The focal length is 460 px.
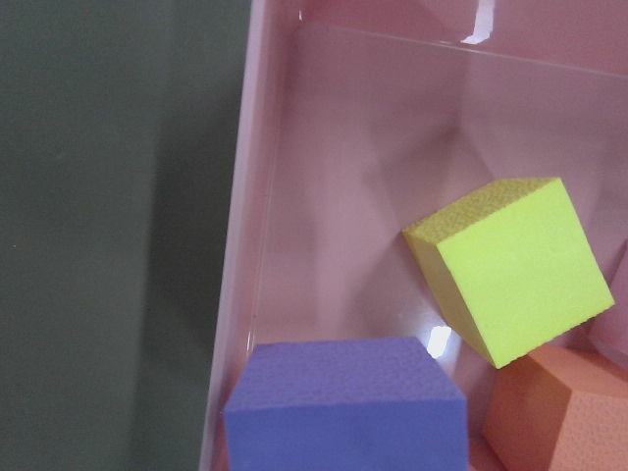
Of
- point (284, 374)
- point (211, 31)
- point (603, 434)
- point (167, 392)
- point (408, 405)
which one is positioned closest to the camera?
point (408, 405)

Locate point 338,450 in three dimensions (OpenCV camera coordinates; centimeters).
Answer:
(0.6, 5.3, 11.2)

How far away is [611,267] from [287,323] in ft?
0.64

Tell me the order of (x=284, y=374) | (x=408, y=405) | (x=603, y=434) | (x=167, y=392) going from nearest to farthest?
1. (x=408, y=405)
2. (x=284, y=374)
3. (x=603, y=434)
4. (x=167, y=392)

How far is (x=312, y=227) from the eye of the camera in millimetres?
256

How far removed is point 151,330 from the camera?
0.842 ft

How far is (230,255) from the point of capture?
15.0 centimetres

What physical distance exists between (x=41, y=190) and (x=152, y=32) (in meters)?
0.10

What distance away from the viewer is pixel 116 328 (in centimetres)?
25.5

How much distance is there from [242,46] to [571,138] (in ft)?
0.63

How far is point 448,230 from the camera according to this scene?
0.21 meters

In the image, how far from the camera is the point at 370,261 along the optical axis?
0.853ft

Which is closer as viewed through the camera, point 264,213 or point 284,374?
point 284,374

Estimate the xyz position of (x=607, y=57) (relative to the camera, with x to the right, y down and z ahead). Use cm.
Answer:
(16.3, -10.0, 25.1)

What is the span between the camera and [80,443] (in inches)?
10.33

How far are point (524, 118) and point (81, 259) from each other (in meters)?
0.26

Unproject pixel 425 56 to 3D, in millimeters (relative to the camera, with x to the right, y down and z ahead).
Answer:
(61, -99, 248)

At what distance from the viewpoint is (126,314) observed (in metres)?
0.26

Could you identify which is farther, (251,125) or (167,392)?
(167,392)

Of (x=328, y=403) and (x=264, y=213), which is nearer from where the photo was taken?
(x=328, y=403)

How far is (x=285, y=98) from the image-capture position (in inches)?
9.66

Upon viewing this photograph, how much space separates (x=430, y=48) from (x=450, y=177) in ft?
0.23

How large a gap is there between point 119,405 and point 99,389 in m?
0.01
